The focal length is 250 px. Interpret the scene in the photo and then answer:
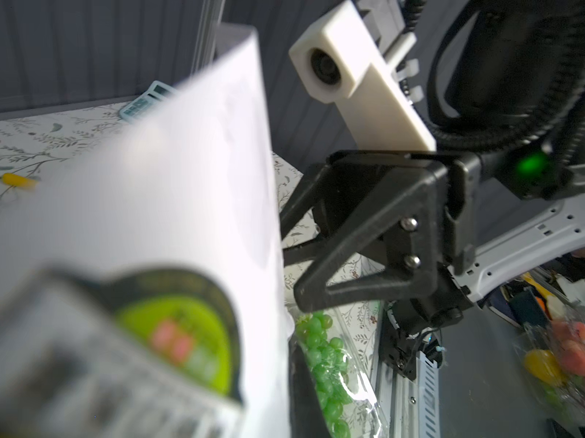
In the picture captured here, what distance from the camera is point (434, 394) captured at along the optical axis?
0.432m

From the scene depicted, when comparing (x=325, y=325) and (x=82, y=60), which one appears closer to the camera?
(x=325, y=325)

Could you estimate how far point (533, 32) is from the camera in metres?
0.126

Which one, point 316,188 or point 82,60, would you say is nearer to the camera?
point 316,188

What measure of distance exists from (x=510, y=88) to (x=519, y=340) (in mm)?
767

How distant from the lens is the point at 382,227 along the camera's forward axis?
0.120m

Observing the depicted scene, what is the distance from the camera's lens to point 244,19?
65.3cm

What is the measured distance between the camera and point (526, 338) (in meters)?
0.613

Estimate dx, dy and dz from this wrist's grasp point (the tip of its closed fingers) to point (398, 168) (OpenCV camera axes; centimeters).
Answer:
(5.7, -7.5, 3.3)

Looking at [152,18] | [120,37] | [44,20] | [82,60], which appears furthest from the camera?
[152,18]

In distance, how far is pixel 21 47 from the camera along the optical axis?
390 millimetres

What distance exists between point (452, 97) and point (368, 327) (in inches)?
15.76

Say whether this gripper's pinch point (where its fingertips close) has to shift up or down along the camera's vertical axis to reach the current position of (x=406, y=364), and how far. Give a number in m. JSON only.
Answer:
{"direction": "down", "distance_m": 0.186}

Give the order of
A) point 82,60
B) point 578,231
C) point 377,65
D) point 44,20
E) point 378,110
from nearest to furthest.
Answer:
1. point 377,65
2. point 378,110
3. point 578,231
4. point 44,20
5. point 82,60

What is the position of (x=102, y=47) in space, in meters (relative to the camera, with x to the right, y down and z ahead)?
(-0.390, -0.331, 0.494)

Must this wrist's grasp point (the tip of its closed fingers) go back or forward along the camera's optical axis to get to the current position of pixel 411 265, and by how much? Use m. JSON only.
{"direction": "forward", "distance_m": 0.039}

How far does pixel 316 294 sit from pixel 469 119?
143 mm

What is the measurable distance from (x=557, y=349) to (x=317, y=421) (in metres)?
0.784

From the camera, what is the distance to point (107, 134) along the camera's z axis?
18.36 inches

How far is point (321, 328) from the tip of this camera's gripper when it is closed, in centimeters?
27.1

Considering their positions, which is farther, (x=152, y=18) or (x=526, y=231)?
(x=152, y=18)

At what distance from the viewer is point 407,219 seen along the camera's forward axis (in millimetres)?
123

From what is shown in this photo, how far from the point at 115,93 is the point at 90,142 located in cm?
21.1

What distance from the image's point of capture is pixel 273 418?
2.49 inches

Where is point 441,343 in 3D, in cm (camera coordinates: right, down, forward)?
(31.1, 24.4, 52.3)

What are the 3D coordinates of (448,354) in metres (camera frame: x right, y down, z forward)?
(0.319, 0.260, 0.513)

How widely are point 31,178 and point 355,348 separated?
1.818 feet
